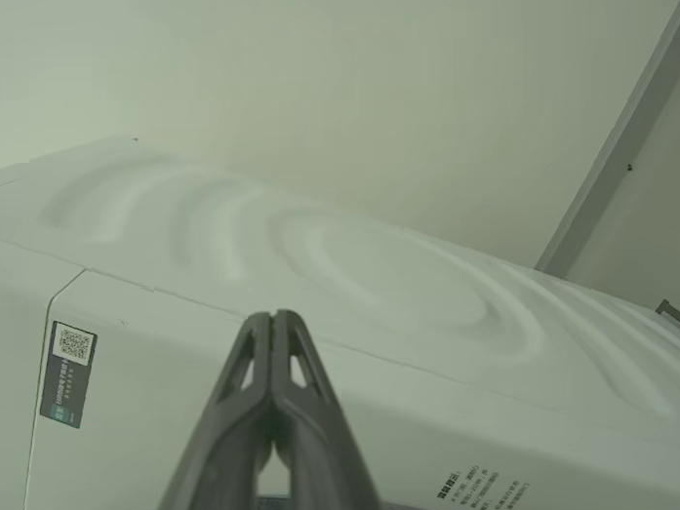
**Question:** distance from camera to point (599, 215)?
Options: 0.441 metres | 0.886 metres
**Answer:** 0.886 metres

**Question:** Which is closest to the camera between point (580, 205) and point (88, 71)?
Options: point (580, 205) | point (88, 71)
**Answer:** point (88, 71)

**Question:** What distance separates point (325, 149) from the camera?
Options: 0.404 metres | 0.808 metres
**Answer:** 0.808 metres

**Question:** Let me know the depth of point (57, 362).
Options: 0.228 metres | 0.110 metres | 0.474 metres
**Answer:** 0.228 metres

**Question:** Estimate depth: point (217, 289).
Options: 0.284 metres | 0.444 metres
**Answer:** 0.284 metres

